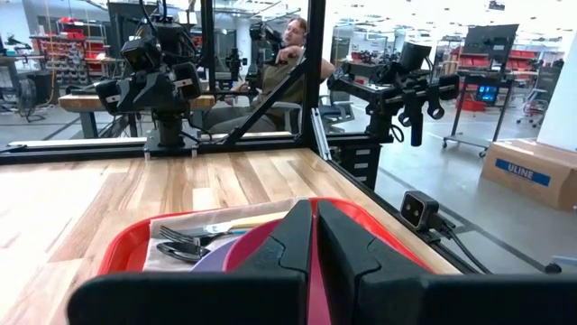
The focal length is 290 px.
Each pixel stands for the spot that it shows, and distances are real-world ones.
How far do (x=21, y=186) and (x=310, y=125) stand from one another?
63.7 centimetres

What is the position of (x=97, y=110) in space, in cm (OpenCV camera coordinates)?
(-107.4, -30.2, 161.3)

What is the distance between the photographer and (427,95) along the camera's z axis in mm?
735

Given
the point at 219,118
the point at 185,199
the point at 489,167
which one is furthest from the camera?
the point at 489,167

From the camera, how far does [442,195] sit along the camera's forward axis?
2.30 m

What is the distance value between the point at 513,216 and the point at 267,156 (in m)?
2.10

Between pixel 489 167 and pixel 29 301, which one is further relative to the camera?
pixel 489 167

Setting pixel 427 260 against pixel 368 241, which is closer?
pixel 368 241

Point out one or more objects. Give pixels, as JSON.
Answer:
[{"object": "person", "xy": [293, 41]}]

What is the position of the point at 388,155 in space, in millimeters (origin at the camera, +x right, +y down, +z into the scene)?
(1060, -99, 3168)

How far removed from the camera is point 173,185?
57.3 cm

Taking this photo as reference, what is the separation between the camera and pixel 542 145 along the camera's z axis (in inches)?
100.37

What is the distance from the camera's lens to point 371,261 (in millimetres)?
63

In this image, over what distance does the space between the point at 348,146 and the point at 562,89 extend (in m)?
2.78

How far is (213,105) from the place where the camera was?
5.687ft

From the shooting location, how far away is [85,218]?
44.5 cm

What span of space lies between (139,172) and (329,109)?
303.5cm

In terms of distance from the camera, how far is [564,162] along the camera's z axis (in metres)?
2.13
